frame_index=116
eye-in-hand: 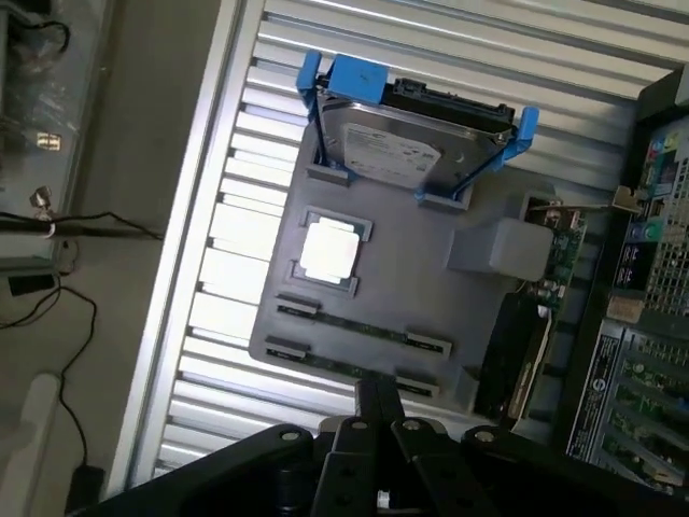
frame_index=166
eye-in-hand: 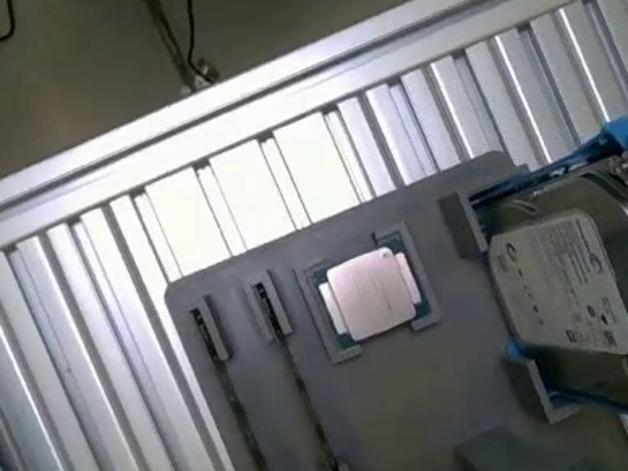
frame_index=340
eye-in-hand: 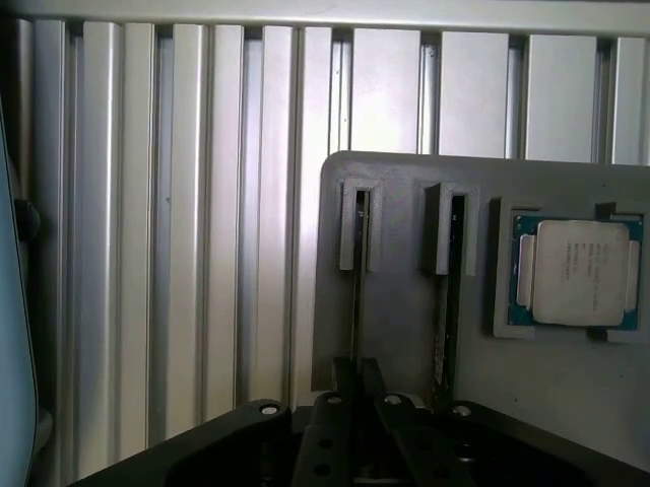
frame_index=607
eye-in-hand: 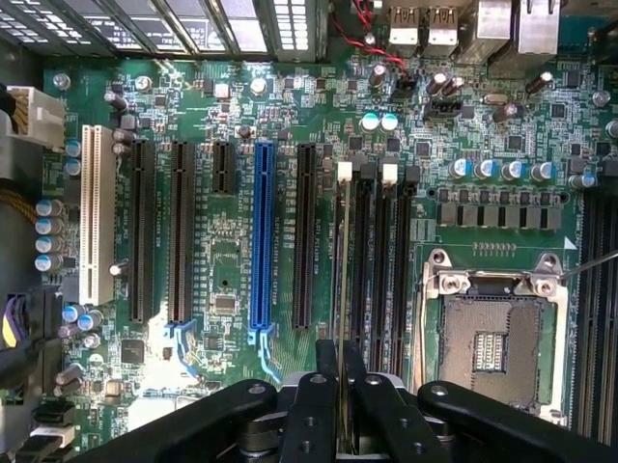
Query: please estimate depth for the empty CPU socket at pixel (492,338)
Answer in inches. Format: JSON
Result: {"answer_in": 7.5}
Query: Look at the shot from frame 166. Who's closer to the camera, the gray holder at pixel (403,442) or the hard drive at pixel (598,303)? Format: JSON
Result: {"answer": "hard drive"}
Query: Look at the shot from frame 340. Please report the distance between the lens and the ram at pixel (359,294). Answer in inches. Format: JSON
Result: {"answer_in": 6.7}
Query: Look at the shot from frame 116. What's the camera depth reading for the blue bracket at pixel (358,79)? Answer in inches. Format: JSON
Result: {"answer_in": 7.9}
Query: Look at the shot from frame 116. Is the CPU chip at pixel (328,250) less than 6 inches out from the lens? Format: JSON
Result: {"answer": false}
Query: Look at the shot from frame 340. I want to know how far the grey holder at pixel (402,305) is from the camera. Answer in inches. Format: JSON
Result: {"answer_in": 6.8}
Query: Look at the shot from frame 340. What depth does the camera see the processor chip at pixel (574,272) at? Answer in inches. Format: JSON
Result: {"answer_in": 6.2}
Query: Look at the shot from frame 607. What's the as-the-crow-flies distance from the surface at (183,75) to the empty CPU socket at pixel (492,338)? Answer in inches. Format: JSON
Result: {"answer_in": 8.1}
